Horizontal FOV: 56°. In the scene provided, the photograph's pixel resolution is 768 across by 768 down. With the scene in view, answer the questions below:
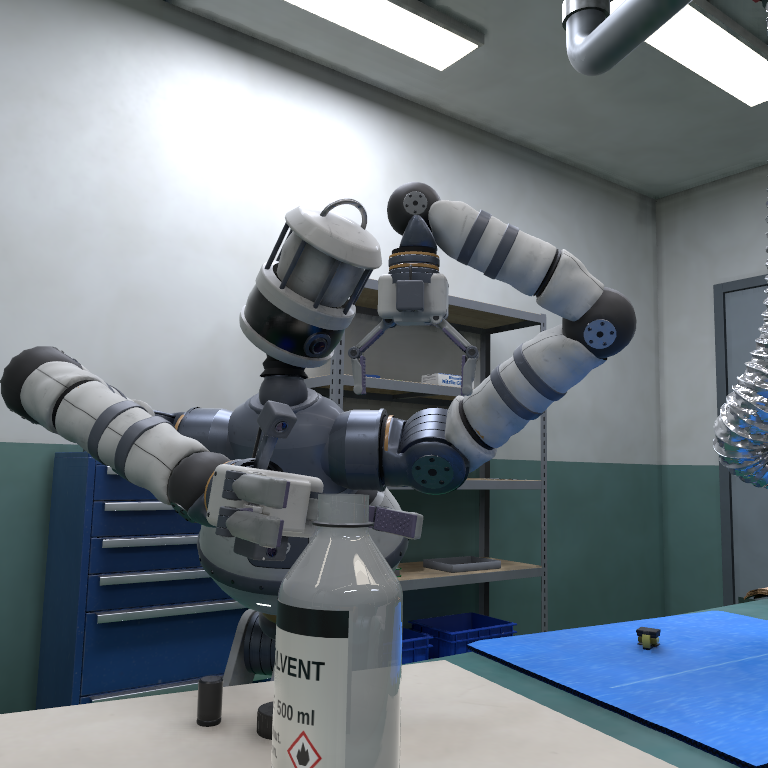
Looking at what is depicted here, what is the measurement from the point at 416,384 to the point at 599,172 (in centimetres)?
233.5

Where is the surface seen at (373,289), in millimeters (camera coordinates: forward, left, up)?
(3027, 44, 398)

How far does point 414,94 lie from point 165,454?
329.8 cm

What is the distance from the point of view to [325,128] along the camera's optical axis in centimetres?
332.8

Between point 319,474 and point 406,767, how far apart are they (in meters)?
0.578

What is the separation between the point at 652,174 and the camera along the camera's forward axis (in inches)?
176.81

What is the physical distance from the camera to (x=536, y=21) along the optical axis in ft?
9.802

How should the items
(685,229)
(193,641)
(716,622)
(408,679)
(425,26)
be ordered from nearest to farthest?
(408,679) < (716,622) < (193,641) < (425,26) < (685,229)

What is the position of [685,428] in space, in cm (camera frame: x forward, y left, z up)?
(457.8, -192.3, -28.4)

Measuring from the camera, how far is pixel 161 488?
2.234 ft

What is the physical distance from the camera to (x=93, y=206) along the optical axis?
267.8 centimetres

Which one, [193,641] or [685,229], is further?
[685,229]

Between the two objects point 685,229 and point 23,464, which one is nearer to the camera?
point 23,464

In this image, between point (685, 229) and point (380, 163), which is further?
point (685, 229)

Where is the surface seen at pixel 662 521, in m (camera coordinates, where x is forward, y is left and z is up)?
(4.643, -1.801, -0.889)

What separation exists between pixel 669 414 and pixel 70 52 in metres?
3.903

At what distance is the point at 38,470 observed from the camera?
2492 mm

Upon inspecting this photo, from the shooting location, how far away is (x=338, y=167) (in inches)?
132.04

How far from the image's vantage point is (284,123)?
3199 mm

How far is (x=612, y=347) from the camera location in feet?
2.861

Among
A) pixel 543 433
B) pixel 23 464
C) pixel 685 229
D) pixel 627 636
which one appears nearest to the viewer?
pixel 627 636

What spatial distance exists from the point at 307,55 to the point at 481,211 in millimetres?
2756

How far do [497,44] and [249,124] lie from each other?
45.01 inches
